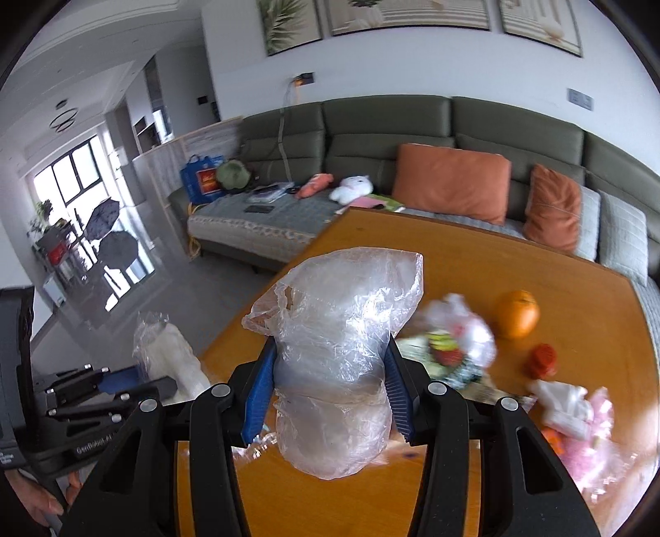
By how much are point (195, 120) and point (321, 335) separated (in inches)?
150.02

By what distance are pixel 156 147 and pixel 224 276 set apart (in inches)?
43.24

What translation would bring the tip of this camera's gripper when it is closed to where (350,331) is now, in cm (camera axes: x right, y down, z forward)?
(0.7, -1.4, -2.5)

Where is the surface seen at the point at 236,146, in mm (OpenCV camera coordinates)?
(-822, -1160, 1903)

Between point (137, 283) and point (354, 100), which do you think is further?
point (137, 283)

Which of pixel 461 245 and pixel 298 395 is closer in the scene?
pixel 298 395

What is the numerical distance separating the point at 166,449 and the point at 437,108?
1460mm

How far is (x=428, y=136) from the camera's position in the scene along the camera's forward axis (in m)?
1.110

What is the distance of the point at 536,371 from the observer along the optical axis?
0.210 meters

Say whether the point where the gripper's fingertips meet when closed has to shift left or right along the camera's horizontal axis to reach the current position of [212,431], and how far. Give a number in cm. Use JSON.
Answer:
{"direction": "left", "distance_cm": 3.4}

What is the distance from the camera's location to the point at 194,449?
48 millimetres

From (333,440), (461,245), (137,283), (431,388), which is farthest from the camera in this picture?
(137,283)

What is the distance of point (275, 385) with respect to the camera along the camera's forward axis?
107 mm

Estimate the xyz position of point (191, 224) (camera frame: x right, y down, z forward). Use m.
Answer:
(-0.945, -0.366, 1.520)

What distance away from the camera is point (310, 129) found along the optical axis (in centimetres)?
142.4

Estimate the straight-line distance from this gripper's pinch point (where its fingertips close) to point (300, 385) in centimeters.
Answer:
3.2

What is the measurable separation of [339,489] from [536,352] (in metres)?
0.266

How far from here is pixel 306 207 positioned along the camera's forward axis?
124.0cm

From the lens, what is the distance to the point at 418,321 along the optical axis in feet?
0.954

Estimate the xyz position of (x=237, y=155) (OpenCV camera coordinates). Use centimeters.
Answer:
(-81.7, -108.3, 194.9)

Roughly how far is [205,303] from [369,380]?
1599 mm

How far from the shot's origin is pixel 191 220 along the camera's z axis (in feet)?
4.916

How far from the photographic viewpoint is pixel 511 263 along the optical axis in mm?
378

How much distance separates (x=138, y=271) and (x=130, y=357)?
1.210 m

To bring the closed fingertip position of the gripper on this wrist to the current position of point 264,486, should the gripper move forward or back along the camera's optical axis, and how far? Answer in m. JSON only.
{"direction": "forward", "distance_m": 0.058}

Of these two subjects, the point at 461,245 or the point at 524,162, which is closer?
the point at 461,245

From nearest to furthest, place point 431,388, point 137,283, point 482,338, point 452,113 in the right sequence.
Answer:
1. point 431,388
2. point 482,338
3. point 452,113
4. point 137,283
